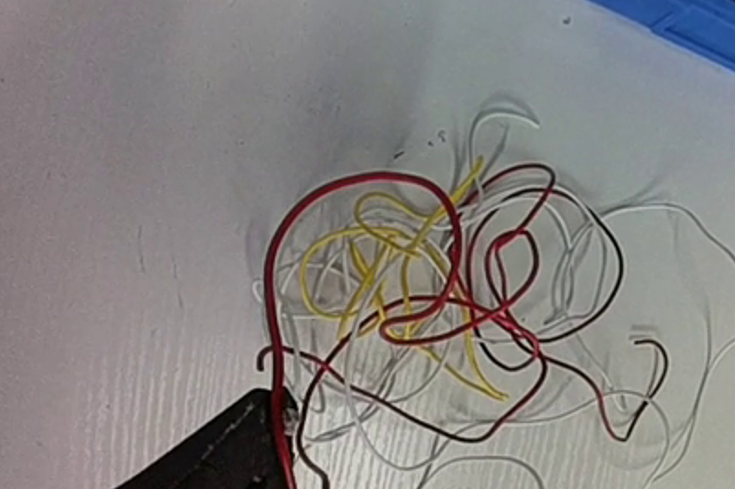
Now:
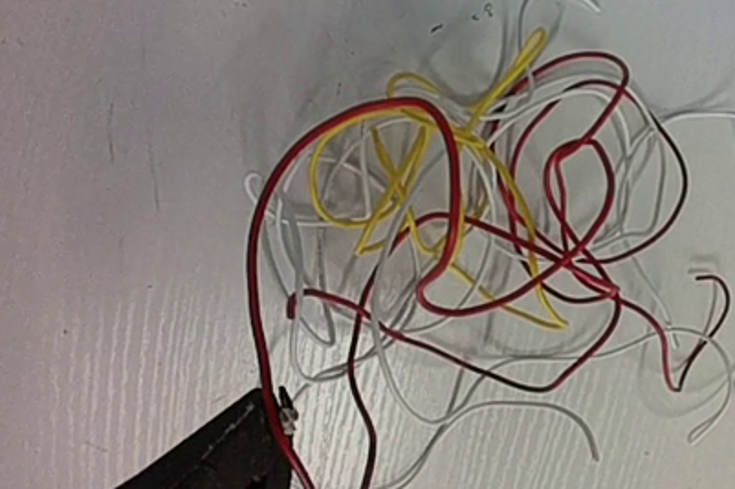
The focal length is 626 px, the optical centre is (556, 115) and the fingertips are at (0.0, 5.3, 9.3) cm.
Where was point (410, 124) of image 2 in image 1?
[380, 235]
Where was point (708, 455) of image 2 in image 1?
out of view
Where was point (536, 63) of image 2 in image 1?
[484, 177]
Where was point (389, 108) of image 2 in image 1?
[360, 220]
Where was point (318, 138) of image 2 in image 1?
[306, 248]
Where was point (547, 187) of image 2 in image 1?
[488, 274]
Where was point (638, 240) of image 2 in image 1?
[582, 320]
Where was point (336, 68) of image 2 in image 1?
[318, 192]
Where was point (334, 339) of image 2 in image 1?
[325, 408]
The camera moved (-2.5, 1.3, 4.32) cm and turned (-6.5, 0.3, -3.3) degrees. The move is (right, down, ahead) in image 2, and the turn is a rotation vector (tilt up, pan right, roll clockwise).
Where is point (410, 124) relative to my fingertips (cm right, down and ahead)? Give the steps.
In image 1: (380, 235)
Lens distortion: too large to triangulate
Depth ≈ 19.8 cm
Right of the camera = (x − centre x) × depth / focal length = (410 − 556) × 19.8 / 626 = -4.6 cm
Down from the camera = (y − centre y) × depth / focal length = (124 − 115) × 19.8 / 626 = 0.3 cm
Offset = (right, down, depth) − fingertips = (-4.6, 0.3, 19.8) − (0.0, 5.3, 9.3) = (-4.6, -5.0, 10.5) cm
Between the fingers? no
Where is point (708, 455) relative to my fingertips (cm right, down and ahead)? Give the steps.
In image 1: out of view, so can't triangulate
Depth ≈ 25.8 cm
Right of the camera ≈ 7.1 cm
Down from the camera ≈ 16.0 cm
Offset = (right, down, depth) − fingertips = (7.1, 16.0, 25.8) − (0.0, 5.3, 9.3) = (7.1, 10.7, 16.5) cm
Between the fingers? no
